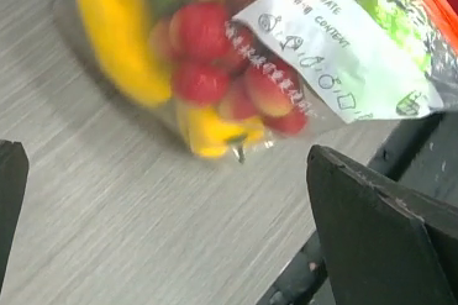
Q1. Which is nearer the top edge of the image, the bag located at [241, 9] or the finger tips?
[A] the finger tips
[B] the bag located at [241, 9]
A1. B

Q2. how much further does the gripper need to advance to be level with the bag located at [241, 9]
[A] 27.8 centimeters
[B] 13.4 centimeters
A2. B

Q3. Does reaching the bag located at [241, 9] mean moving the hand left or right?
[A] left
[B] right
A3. B

